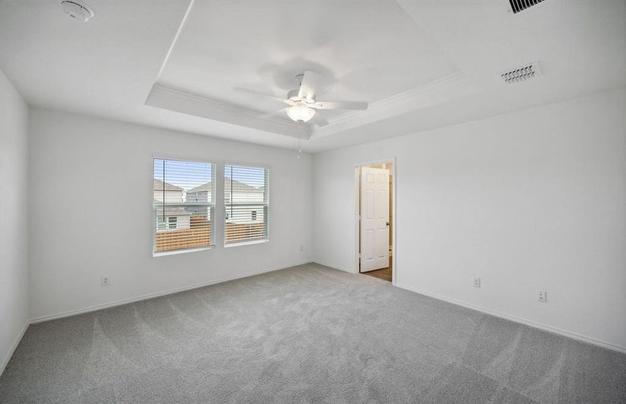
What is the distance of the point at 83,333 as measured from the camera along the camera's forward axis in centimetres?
275

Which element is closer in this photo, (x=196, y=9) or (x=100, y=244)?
(x=196, y=9)

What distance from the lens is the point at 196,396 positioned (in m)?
1.89

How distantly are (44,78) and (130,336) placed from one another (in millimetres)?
2476

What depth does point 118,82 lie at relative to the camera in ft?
7.83

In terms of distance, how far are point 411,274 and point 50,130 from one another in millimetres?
4993

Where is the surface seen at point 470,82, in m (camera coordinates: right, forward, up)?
(1.49, 2.55, 1.13)

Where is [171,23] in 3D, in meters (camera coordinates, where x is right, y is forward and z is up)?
(-0.85, 1.62, 1.07)

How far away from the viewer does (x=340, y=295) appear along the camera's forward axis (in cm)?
383

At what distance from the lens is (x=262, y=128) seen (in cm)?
389

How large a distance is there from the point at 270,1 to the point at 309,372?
2655 millimetres

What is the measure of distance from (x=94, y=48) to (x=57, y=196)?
2.16 metres

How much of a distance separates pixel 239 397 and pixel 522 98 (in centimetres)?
362

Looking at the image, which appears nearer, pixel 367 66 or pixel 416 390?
pixel 416 390

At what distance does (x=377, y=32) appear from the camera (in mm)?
1977

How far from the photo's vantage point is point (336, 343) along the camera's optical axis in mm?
2574

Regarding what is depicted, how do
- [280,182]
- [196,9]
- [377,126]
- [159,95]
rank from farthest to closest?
1. [280,182]
2. [377,126]
3. [159,95]
4. [196,9]

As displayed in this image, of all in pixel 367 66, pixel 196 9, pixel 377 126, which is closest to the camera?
pixel 196 9

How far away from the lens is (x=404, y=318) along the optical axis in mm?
3131

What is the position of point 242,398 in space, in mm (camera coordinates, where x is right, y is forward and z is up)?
(-486, 1862, -1360)

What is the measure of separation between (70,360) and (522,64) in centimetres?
438

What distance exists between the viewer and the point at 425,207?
395 centimetres
